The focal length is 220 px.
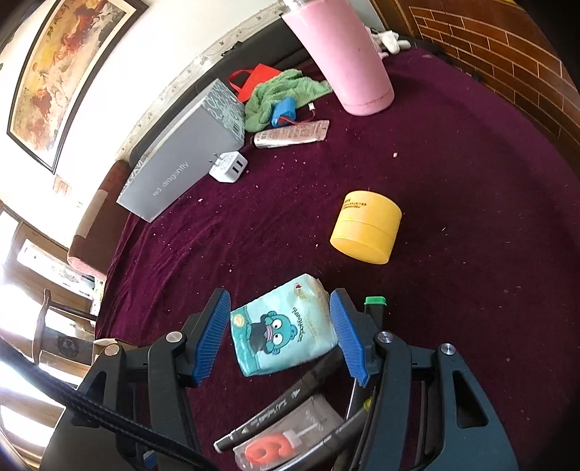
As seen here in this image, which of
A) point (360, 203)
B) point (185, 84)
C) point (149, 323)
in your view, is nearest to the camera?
point (360, 203)

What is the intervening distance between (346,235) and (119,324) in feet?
1.49

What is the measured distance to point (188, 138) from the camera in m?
0.29

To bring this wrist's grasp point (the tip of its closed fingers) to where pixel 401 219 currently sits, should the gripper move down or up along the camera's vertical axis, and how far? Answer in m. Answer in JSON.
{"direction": "up", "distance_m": 0.049}

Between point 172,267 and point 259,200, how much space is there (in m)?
0.16

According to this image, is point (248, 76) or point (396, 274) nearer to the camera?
point (396, 274)

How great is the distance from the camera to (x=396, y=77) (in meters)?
0.19

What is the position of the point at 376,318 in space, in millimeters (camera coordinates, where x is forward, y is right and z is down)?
(110, 54, 45)

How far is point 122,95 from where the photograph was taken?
1.07m

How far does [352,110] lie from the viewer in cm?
20.9

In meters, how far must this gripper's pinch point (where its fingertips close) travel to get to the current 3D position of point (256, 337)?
0.04

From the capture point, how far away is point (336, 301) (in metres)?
0.11

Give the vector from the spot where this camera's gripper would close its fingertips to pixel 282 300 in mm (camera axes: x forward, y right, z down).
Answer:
(18, 1, 6)

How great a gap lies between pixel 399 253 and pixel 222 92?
0.39 meters

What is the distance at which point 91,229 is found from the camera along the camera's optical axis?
1.07 m

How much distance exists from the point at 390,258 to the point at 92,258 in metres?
1.53

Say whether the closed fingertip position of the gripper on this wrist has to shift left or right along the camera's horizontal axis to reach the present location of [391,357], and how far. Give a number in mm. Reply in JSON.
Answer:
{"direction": "right", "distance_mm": 39}

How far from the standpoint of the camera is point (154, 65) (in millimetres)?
971

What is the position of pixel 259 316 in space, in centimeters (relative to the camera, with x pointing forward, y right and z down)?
(15.2, -1.4, 5.6)

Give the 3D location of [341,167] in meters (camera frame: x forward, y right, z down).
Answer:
(0.193, 0.057, -0.064)

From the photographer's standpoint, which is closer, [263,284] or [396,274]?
[396,274]

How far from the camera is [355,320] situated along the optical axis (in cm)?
8.8

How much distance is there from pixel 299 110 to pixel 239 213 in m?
0.17

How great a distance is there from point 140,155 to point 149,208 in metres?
1.30

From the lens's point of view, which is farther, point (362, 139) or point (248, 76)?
point (248, 76)

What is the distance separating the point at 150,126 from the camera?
52.28 inches

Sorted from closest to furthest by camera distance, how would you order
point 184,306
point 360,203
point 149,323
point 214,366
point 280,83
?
point 360,203, point 214,366, point 184,306, point 149,323, point 280,83
